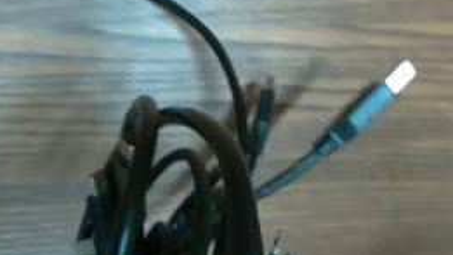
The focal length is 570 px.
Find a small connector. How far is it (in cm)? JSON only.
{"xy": [377, 94], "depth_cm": 31.5}
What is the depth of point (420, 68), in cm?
32.3
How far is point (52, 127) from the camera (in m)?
0.264
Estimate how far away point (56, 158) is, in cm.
26.5
